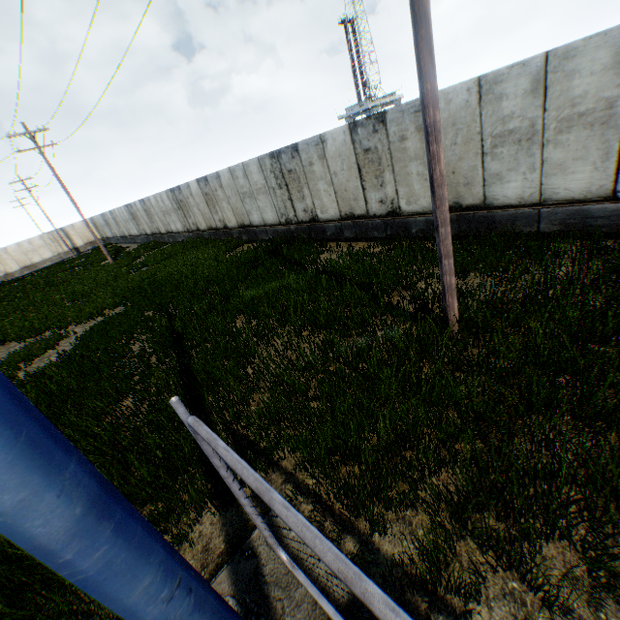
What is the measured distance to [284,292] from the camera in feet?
27.4

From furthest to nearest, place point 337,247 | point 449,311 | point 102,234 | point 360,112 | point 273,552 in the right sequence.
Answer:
1. point 360,112
2. point 102,234
3. point 337,247
4. point 449,311
5. point 273,552

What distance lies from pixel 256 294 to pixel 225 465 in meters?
7.20

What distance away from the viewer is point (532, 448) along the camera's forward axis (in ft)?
11.6

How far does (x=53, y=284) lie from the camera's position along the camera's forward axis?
945 inches

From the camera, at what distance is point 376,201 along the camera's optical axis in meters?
10.2

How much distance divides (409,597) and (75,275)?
91.4 ft

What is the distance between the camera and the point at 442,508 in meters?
3.16

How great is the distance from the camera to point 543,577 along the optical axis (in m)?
2.38

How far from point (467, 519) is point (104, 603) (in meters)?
2.97

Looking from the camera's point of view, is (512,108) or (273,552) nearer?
(273,552)

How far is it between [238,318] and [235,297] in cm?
86

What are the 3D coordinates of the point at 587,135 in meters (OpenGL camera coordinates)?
(5.48, 3.45, -6.12)

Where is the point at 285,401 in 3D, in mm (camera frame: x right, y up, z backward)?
(-391, -1450, -4910)

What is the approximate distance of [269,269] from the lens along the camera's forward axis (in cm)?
1145

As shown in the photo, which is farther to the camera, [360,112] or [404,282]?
[360,112]

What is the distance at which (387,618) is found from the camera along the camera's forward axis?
95cm

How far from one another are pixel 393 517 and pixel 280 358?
3.28 meters

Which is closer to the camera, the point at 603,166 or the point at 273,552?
the point at 273,552

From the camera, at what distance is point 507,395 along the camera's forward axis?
402 cm

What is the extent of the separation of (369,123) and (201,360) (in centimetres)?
804

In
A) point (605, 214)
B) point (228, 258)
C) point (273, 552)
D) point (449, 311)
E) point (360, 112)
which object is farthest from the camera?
point (360, 112)

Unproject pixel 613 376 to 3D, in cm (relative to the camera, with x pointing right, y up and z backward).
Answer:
(335, -73, -342)
